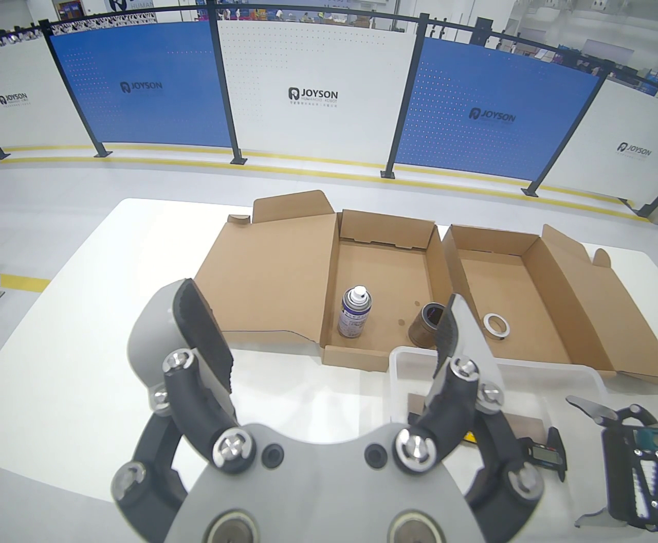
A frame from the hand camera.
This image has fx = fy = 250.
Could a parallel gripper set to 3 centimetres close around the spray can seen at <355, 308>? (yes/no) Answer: No.
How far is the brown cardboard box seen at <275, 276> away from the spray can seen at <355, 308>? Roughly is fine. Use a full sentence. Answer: Measured point to point, the brown cardboard box seen at <275, 276> and the spray can seen at <355, 308> are 17 centimetres apart.
